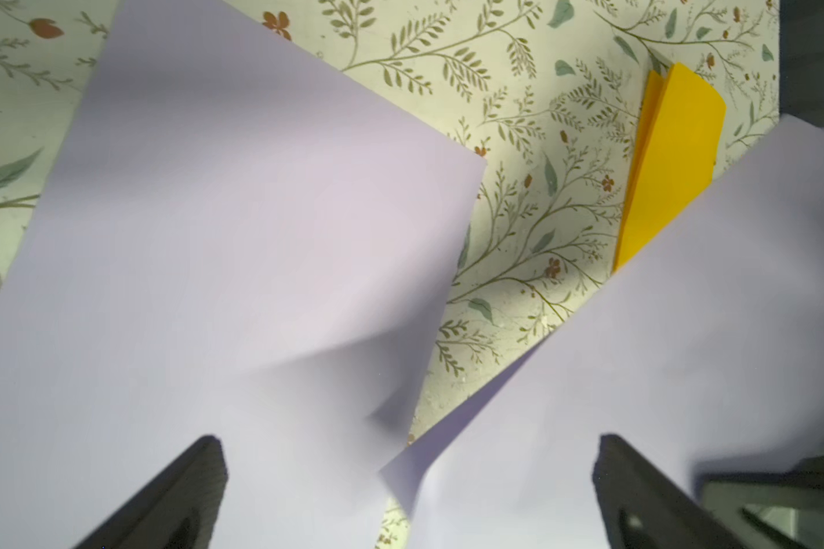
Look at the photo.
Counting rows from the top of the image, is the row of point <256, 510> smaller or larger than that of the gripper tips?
larger
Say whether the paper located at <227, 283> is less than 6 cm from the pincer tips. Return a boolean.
false
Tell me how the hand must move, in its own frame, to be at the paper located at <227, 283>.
left: 8.9 cm, then down: 2.1 cm, then forward: 10.0 cm
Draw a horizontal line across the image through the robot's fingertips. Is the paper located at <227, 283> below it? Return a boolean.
false
